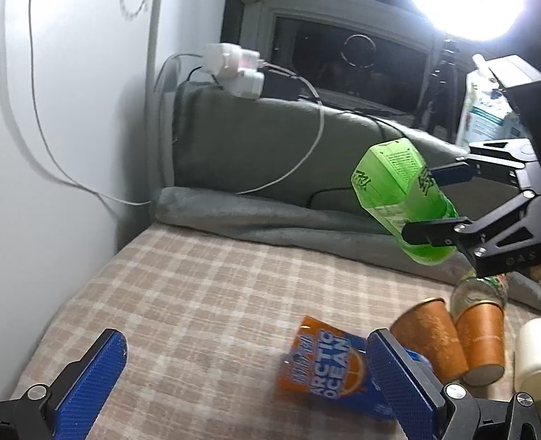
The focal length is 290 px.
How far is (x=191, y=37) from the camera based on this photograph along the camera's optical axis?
0.454 metres

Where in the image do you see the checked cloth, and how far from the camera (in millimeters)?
(183, 292), 294 millimeters

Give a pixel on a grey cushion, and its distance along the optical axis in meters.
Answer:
(252,138), 0.394 meters

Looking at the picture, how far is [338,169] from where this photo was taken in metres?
0.393

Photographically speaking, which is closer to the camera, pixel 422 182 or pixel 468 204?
pixel 422 182

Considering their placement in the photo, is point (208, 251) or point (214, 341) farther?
point (208, 251)

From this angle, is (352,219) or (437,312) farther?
(352,219)

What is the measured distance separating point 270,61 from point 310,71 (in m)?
0.164

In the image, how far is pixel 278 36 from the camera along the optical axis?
96.1cm

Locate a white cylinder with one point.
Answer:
(536,360)

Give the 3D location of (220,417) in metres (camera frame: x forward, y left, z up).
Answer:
(0.178, 0.036, -0.150)

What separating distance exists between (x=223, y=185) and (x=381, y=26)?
36.77 inches

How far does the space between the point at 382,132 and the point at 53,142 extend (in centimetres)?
40.3

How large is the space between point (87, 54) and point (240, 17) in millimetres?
829

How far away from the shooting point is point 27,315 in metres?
0.214

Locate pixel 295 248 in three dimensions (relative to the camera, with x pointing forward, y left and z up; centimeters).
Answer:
(40.0, -3.5, -3.9)

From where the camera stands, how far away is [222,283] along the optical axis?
31.6cm

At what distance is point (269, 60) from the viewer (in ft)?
3.283

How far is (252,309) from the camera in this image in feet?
0.946

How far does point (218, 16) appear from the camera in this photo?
539 mm
